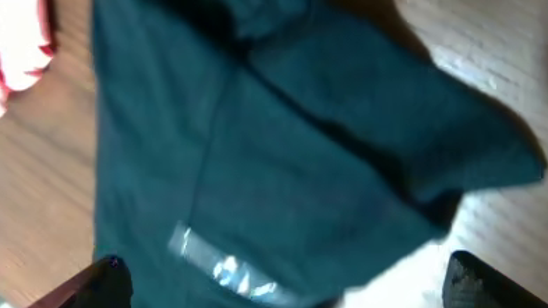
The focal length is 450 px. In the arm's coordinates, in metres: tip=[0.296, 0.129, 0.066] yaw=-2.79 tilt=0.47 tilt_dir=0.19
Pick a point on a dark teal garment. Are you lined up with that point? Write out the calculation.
Dark teal garment: at (274, 131)
Where the gripper would land: (348, 175)
Gap right in the picture ~ -0.023 m
Gap up in the picture ~ 0.012 m
Picture right, in the arm's axes = (cos(yaw), sin(yaw)) = (cos(-2.79), sin(-2.79)) = (-0.939, -0.344)
Picture up, in the arm's axes = (-sin(yaw), cos(yaw)) = (0.344, -0.939)
Move = gap right * picture right + gap up * picture up = -0.023 * (-0.939, -0.344) + 0.012 * (0.344, -0.939) = (0.026, -0.003) m
New position = tip + move = (0.296, 0.129) + (0.026, -0.003) = (0.322, 0.126) m
Distance to move = sqrt(0.026**2 + (-0.003)**2) = 0.026 m
Lined up (within 0.02 m)? 0.026 >= 0.02, so no
